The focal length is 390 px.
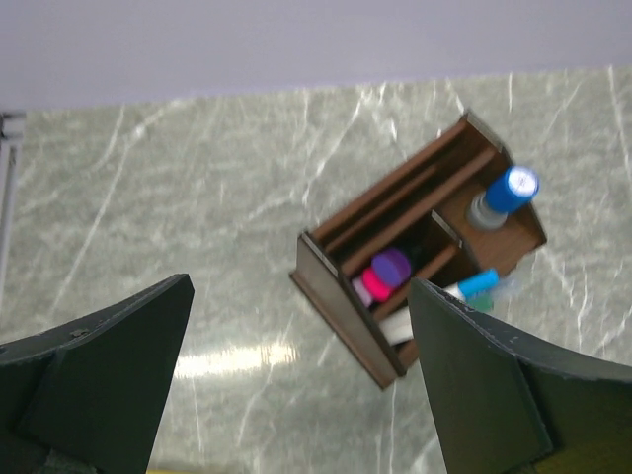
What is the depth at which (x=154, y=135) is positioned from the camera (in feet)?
1.514

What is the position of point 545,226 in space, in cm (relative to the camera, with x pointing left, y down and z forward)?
(-27.0, -1.5, 44.9)

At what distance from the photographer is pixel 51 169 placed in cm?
43.9

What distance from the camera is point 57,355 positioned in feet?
0.244

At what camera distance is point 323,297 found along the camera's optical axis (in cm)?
34.8

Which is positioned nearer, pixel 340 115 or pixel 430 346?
pixel 430 346

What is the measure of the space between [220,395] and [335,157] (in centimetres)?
28.9

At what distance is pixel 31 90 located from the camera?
450mm

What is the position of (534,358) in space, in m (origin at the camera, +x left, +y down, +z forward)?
(-0.042, 0.023, 0.072)

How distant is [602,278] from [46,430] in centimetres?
51.9

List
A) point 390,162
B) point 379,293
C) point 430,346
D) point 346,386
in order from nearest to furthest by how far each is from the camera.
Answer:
point 430,346, point 379,293, point 346,386, point 390,162

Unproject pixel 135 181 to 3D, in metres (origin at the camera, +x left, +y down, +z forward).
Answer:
(0.205, -0.067, 0.440)

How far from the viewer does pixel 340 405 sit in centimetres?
37.2

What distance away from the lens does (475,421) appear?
8.8cm

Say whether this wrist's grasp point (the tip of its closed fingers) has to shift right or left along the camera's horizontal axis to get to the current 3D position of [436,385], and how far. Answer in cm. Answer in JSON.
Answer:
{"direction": "right", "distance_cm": 4.3}

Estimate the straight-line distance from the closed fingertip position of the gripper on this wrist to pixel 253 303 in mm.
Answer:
263

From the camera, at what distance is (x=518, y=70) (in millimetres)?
526

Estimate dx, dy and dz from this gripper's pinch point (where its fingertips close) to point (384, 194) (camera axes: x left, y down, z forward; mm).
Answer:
(-63, -55, 167)

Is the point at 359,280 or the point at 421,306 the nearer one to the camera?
the point at 421,306

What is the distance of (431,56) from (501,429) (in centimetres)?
50.3

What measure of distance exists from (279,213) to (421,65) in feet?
0.891

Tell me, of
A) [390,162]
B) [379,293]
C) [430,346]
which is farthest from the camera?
[390,162]

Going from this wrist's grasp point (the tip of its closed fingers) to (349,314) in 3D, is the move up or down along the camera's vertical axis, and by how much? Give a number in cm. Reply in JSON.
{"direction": "down", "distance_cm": 4.2}

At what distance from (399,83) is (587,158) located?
0.256m

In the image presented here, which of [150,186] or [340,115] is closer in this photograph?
[150,186]

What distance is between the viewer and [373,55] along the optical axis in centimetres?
47.2

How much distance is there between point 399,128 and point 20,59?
43.3 centimetres
